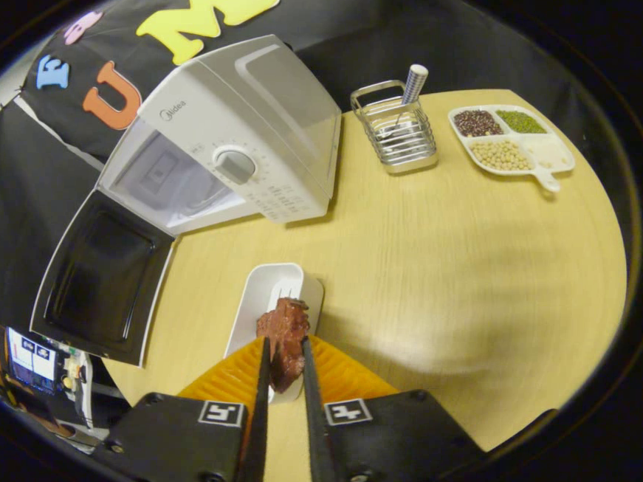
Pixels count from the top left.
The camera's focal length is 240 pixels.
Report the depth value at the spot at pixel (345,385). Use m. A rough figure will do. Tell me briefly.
Seen from the camera, the spot at pixel (345,385) lies at a depth of 0.09 metres.
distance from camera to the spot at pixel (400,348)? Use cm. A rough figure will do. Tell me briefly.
Measured from the camera, the spot at pixel (400,348) is 19 centimetres away.
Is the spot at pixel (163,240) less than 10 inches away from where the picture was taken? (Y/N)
N
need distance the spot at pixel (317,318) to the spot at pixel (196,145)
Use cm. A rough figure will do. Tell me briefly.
From the spot at pixel (317,318) to the spot at pixel (196,145) it is 24 centimetres.
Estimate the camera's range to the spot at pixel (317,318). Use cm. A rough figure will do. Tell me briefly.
Relative to the camera, the spot at pixel (317,318) sits at a depth of 24 centimetres.
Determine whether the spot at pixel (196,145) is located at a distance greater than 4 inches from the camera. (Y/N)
Y
